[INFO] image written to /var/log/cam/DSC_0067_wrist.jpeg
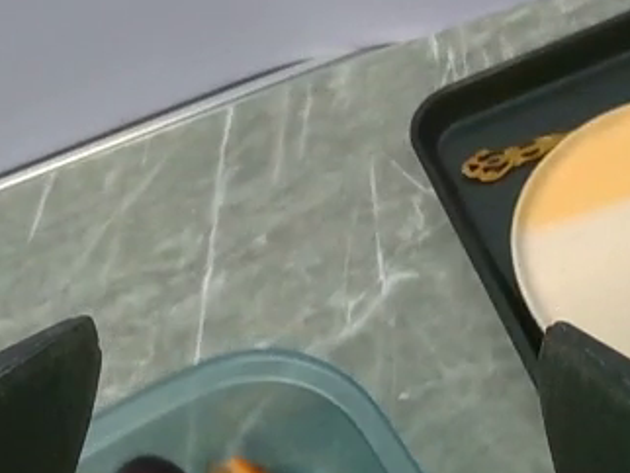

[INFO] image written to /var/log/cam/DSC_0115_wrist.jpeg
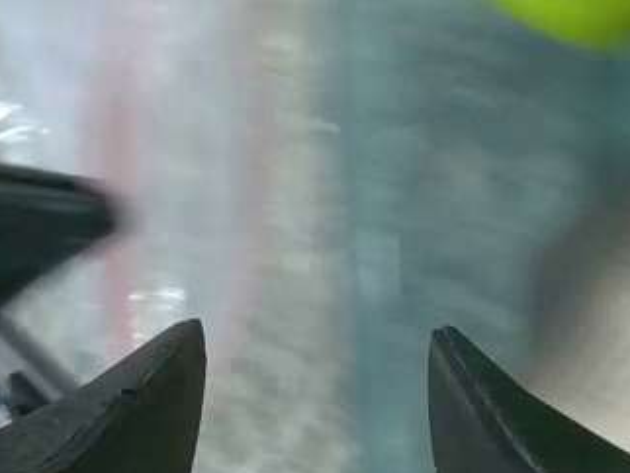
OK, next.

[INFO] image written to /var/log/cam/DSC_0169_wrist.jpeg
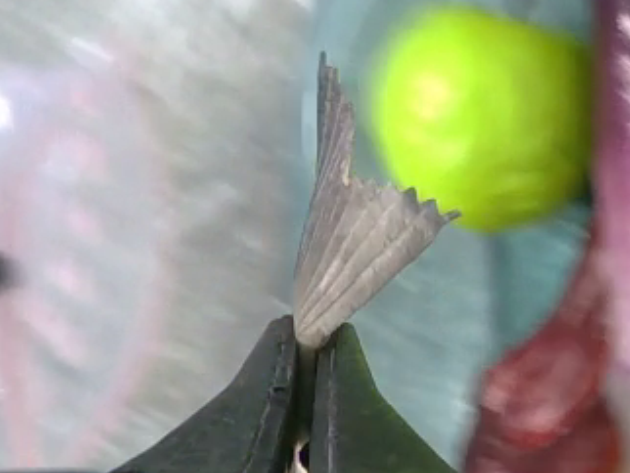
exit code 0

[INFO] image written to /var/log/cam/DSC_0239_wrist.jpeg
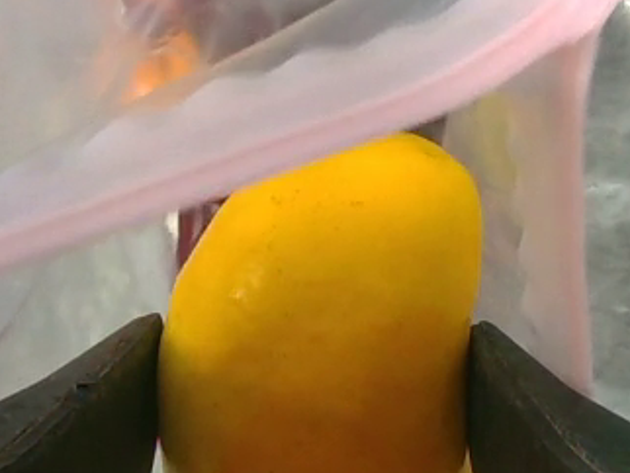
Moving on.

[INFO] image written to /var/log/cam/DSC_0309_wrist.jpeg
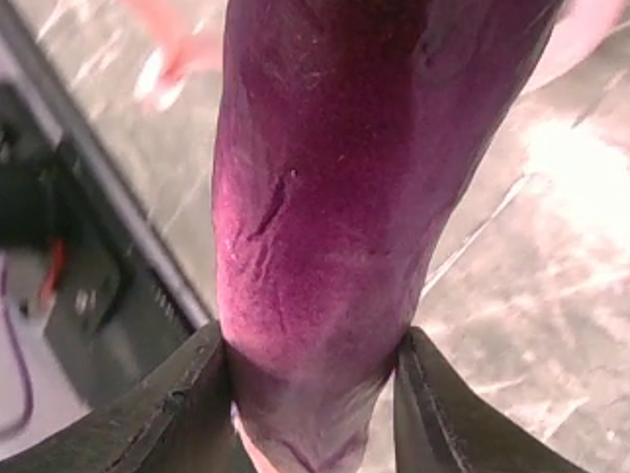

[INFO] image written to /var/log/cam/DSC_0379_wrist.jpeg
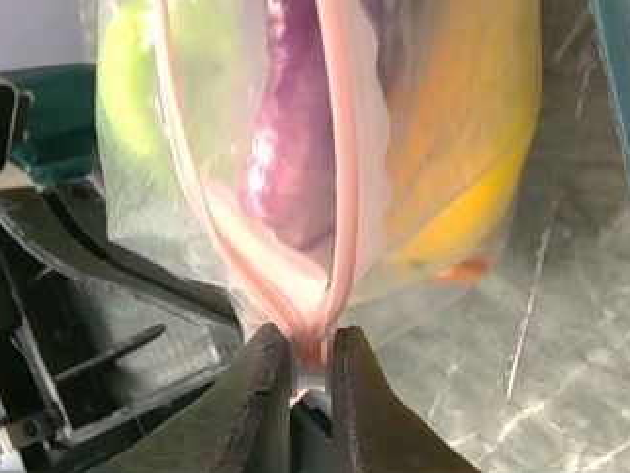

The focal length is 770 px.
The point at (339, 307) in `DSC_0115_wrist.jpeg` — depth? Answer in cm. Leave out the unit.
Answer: 34.5
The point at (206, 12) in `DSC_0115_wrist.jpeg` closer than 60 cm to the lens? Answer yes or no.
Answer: Yes.
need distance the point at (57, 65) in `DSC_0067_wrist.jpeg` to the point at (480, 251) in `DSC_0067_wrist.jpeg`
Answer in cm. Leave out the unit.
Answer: 33.7
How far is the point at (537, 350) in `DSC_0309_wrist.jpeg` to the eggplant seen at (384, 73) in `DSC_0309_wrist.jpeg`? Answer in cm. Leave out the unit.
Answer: 23.3
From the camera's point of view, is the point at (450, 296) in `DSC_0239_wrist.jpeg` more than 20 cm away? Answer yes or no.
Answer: No.
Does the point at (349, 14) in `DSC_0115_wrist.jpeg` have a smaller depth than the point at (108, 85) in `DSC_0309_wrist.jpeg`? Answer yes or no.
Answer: Yes.
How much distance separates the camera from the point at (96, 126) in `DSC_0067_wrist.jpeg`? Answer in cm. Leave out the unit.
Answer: 61.8
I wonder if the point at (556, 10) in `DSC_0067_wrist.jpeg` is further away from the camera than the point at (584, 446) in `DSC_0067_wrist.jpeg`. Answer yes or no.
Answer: Yes.
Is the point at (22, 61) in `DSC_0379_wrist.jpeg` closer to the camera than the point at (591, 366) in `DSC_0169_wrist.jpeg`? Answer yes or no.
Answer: No.
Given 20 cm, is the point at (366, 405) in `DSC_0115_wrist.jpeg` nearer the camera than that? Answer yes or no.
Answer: No.
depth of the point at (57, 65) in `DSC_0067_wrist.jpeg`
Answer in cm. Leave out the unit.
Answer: 56.7
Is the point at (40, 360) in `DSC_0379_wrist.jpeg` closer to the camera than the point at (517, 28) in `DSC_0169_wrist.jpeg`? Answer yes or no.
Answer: No.
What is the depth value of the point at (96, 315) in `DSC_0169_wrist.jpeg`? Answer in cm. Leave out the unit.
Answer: 52.3
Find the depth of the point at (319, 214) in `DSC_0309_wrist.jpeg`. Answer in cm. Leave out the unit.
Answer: 10.6
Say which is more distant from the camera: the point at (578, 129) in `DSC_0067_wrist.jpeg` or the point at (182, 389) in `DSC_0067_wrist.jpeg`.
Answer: point at (578, 129) in `DSC_0067_wrist.jpeg`
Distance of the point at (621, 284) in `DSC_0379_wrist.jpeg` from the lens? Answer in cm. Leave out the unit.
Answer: 25.5
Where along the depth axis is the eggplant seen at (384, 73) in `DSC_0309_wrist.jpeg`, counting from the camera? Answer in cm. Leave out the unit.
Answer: 9.2
